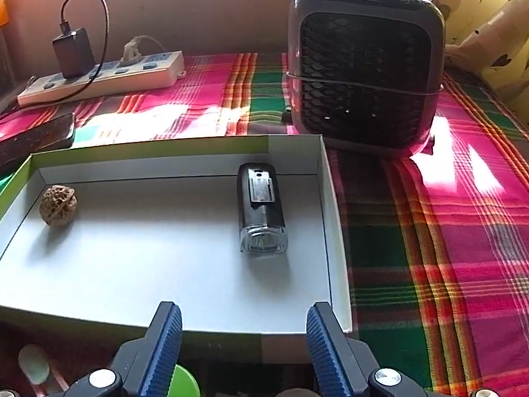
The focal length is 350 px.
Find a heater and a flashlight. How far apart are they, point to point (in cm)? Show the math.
Heater: pixel (364, 71), depth ≈ 21.4 cm
Flashlight: pixel (262, 209), depth ≈ 20.1 cm
Gap across the image ≈ 12.1 cm
Depth gap = 21.4 - 20.1 = 1.3 cm
Straight-line distance = √(gap across the image² + depth gap²) = √(12.1² + 1.3²) = 12.2 cm
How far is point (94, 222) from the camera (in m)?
0.237
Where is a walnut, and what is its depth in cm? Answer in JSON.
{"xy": [58, 207], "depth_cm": 22.2}
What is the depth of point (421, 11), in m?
0.176
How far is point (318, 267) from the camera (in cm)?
19.3
